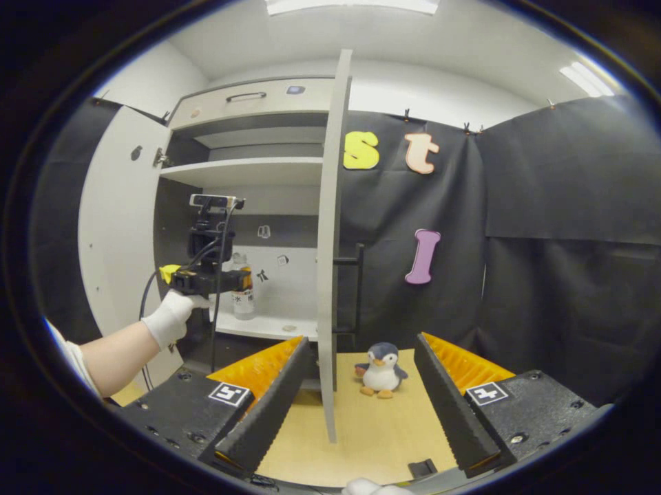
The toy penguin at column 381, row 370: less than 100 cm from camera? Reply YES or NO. YES.
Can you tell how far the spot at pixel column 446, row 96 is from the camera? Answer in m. Looks like 0.924 m.
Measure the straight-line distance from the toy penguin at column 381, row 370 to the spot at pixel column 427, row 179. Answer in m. 0.942 m or so.
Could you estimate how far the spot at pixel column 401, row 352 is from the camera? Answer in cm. Its depth is about 88.1 cm.
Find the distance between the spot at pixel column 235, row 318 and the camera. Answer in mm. I'd estimate 519 mm.
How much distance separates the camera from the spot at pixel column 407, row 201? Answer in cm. It's 92.6 cm away.
